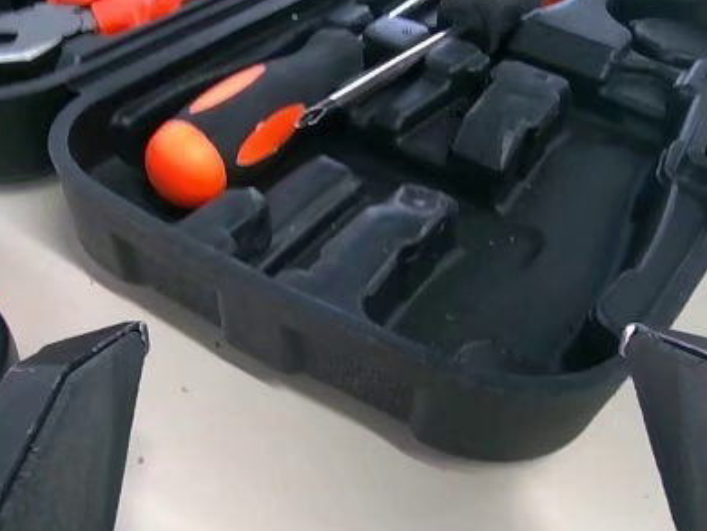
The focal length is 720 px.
Q: How far away from the viewer does the orange-and-black screwdriver at (276, 104) sit, in inches?
A: 7.4
Q: Could you estimate how far pixel (410, 120) is from the camera, in inches?
A: 8.1
Q: Give the depth of pixel (135, 86) relative to the camera. I need it in inches.
A: 7.1
Q: How far off is pixel (541, 223) from whoever took this picture, in inches?
A: 7.7
Q: Which is the closer of the two, pixel (664, 9) or pixel (428, 372)?
A: pixel (428, 372)
Q: Estimate the distance between the camera and pixel (510, 479). I need it in inches.
A: 5.5
Q: how far pixel (664, 9) from pixel (410, 120)
I need it in inches.
A: 5.5
